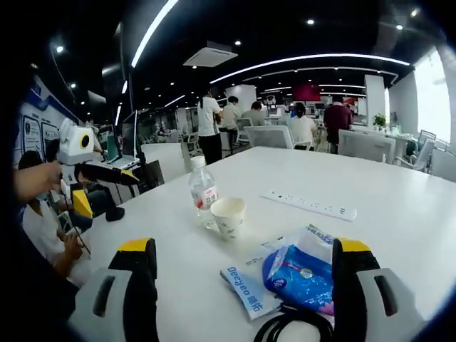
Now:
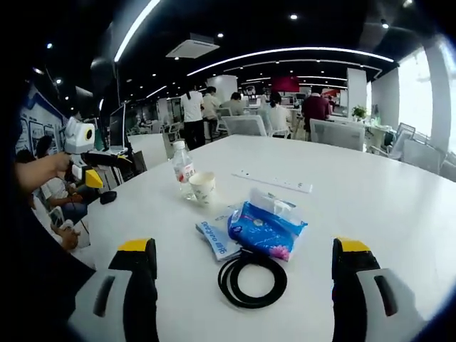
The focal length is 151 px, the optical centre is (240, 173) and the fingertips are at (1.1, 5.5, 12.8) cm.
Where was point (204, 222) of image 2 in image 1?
[231, 268]
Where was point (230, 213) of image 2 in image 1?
[266, 255]
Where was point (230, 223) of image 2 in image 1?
[268, 272]
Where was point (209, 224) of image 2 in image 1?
[238, 271]
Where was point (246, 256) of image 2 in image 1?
[288, 314]
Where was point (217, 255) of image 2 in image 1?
[251, 313]
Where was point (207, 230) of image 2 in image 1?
[236, 280]
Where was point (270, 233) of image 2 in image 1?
[322, 287]
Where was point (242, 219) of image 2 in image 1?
[285, 269]
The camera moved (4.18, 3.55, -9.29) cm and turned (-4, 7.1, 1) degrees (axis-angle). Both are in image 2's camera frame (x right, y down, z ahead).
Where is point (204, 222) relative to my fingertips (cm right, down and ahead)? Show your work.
Same point in image 1: (231, 268)
Lens distortion: too large to triangulate
Depth by eye ≈ 32.1 cm
Right of the camera ≈ -8.2 cm
Down from the camera ≈ 11.1 cm
Offset = (right, down, depth) - fingertips = (-8.2, 11.1, 32.1) - (1.1, 5.5, 12.8) = (-9.3, 5.6, 19.3) cm
Between the fingers? no
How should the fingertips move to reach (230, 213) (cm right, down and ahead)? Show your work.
Same point in image 1: (266, 255)
Lens distortion: too large to triangulate
Depth by eye ≈ 35.6 cm
Right of the camera ≈ -2.4 cm
Down from the camera ≈ 9.6 cm
Offset = (right, down, depth) - fingertips = (-2.4, 9.6, 35.6) - (1.1, 5.5, 12.8) = (-3.5, 4.1, 22.8) cm
Between the fingers? no
